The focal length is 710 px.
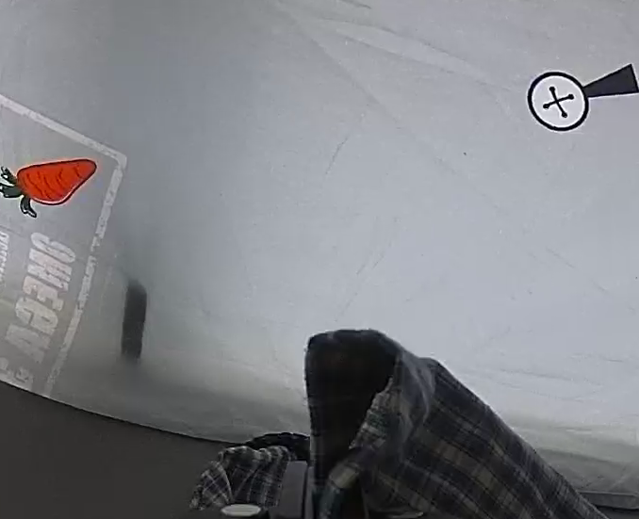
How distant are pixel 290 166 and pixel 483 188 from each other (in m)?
0.095

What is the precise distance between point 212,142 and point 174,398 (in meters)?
0.187

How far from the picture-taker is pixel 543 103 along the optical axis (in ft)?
1.009

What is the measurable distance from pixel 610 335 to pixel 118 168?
0.304 metres

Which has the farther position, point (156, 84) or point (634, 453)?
point (634, 453)

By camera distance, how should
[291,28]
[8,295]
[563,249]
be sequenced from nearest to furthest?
[291,28] → [563,249] → [8,295]

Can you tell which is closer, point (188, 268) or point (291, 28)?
point (291, 28)

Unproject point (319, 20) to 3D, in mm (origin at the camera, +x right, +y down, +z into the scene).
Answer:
(0, -108, 305)

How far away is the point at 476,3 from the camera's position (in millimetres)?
291

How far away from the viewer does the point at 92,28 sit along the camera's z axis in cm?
31.8

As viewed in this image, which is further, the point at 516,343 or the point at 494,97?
the point at 516,343

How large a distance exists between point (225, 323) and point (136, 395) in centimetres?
8.2

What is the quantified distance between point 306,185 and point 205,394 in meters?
0.175

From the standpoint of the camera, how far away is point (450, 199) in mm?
346

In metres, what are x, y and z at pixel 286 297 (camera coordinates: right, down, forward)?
(-0.019, 0.022, 0.408)

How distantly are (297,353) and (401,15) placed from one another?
22.4cm

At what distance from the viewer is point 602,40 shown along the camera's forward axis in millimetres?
289

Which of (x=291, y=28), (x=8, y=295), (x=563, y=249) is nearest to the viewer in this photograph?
(x=291, y=28)

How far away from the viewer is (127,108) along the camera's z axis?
33.9 cm

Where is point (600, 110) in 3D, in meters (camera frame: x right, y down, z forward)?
(0.130, -0.071, 0.306)

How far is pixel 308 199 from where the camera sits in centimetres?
35.8

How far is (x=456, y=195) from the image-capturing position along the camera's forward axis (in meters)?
0.345

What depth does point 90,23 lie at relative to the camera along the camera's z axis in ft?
1.039
